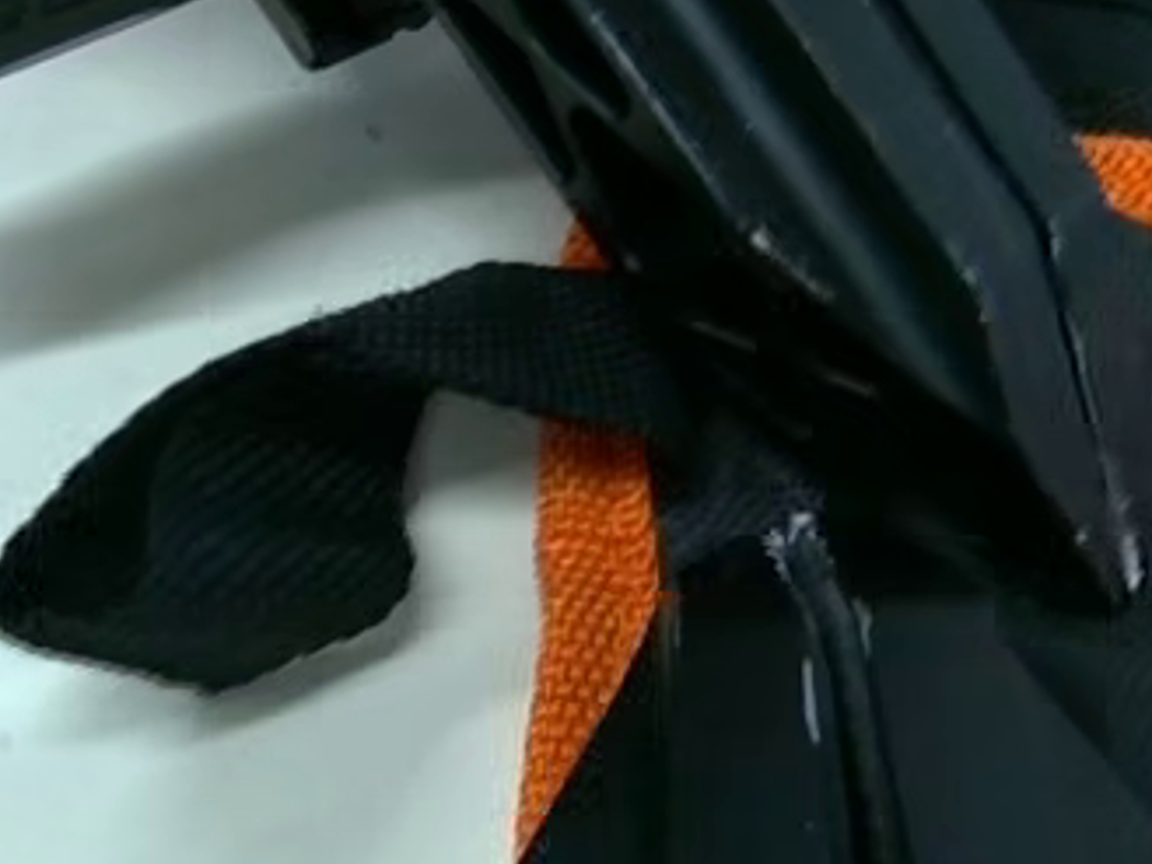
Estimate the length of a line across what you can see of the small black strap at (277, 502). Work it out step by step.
True span ~ 5.0 cm
Edge pixels: (34, 649), (625, 294)
Apparent span = sqrt((625 - 34)**2 + (649 - 294)**2) = 689 px
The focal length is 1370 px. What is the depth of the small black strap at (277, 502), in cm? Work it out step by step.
Distance = focal length * true span / apparent span = 1370 * 5.0 / 689 = 9.9 cm
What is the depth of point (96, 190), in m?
0.120
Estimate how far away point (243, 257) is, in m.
0.117
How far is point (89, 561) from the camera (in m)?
0.096
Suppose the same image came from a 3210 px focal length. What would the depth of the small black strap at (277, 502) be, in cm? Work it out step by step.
Distance = focal length * true span / apparent span = 3210 * 5.0 / 689 = 23.3 cm
